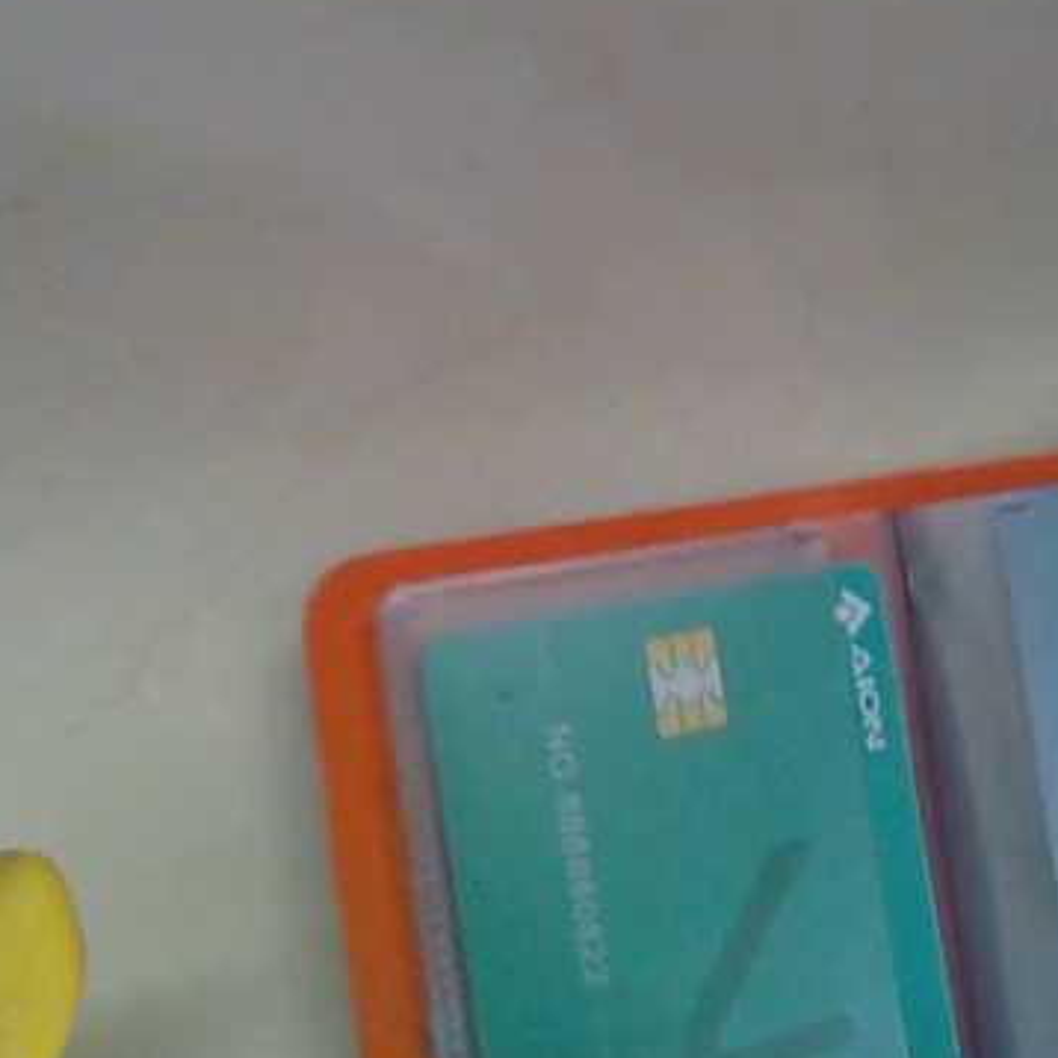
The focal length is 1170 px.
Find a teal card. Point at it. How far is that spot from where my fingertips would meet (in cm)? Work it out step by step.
Where the fingertips would meet: at (653, 909), depth ~ 9.4 cm
Teal card: at (693, 908), depth ~ 12.7 cm
Ahead = object depth - fingertip depth = 12.7 - 9.4 = 3.3 cm
Right of the fingertips ~ 0.5 cm
Down from the fingertips ~ 1.3 cm
Total distance = sqrt(ahead**2 + right**2 + down**2) = sqrt(3.3**2 + 0.5**2 + 1.3**2) = 3.6 cm
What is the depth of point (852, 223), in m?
0.153
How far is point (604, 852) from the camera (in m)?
0.125
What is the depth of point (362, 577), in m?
0.133
